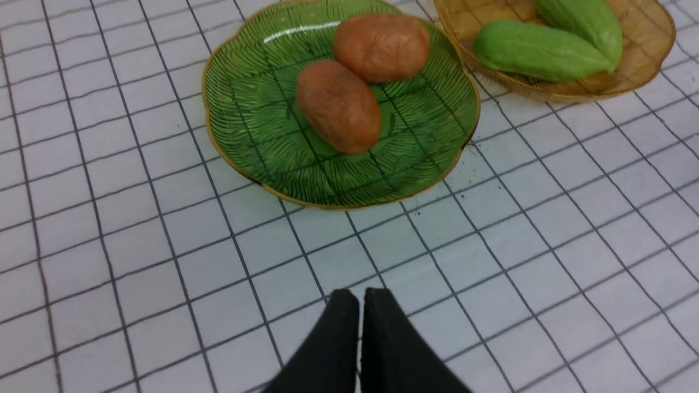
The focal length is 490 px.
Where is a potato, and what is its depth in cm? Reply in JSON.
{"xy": [336, 99], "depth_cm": 40.4}
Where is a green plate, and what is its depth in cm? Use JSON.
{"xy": [268, 143], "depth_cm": 45.2}
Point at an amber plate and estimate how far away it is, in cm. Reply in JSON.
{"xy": [644, 17], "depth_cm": 55.1}
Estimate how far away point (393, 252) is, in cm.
41.1
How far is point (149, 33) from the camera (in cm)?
51.4
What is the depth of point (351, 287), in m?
0.39
